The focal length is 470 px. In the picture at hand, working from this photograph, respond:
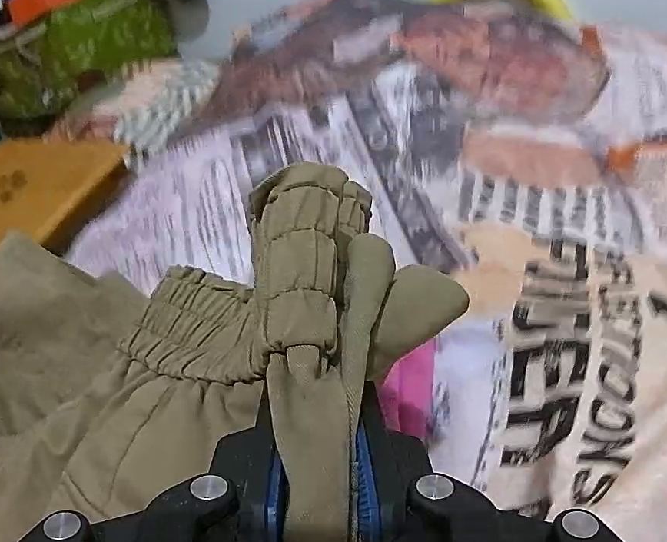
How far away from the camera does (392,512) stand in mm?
73

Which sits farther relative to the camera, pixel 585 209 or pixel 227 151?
pixel 227 151

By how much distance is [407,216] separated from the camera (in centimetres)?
35.9

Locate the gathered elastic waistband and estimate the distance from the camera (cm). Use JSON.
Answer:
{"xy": [309, 264], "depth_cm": 13.1}

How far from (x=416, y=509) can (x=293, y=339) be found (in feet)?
0.190

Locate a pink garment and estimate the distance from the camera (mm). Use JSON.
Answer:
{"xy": [416, 387], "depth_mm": 230}

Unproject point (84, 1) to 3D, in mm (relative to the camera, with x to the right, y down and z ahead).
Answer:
(-669, -741, 1012)

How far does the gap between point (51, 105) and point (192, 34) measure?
0.509 meters

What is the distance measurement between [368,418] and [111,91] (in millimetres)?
838

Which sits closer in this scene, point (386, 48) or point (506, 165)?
point (506, 165)

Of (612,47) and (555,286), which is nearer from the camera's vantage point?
(555,286)

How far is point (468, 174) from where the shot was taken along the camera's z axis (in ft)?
1.154

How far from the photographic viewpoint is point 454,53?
401 mm

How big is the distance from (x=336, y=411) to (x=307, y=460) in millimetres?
16

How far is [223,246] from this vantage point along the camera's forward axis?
34.4cm

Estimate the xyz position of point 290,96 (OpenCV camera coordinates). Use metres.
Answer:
(-0.038, -0.157, 0.408)

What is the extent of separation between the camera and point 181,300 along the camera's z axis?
19.8 centimetres

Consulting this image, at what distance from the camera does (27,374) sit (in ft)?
0.689

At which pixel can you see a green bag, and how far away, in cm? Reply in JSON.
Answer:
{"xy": [67, 48], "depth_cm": 101.4}

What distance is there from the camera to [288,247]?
13.4cm
